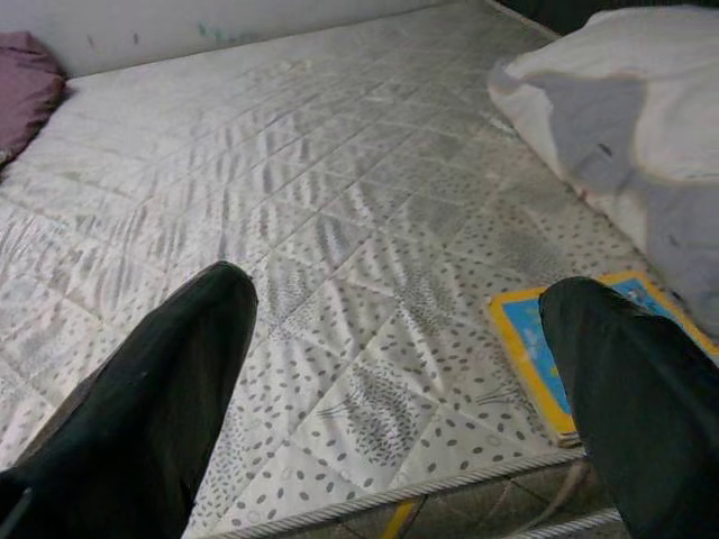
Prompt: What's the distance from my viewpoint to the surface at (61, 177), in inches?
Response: 33.8in

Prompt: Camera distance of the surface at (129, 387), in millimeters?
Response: 61mm

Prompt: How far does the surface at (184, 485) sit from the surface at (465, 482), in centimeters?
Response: 34.9cm

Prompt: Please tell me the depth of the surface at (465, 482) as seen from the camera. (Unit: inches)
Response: 14.5in

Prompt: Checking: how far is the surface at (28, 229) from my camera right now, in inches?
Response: 29.2in

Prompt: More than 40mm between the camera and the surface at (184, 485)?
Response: yes

